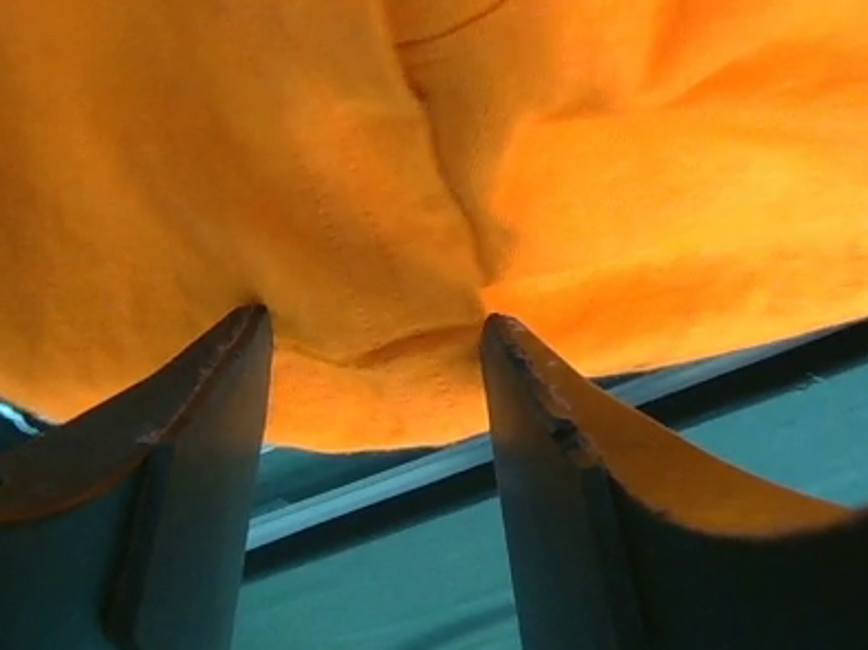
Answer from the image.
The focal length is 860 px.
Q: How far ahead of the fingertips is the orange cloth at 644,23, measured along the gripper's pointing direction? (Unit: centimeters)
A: Roughly 1.5 centimeters
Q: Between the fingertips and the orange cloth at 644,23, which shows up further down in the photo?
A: The fingertips
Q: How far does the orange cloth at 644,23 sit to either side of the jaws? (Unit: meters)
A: Right 0.037 meters
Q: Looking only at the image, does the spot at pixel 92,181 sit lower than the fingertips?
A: No
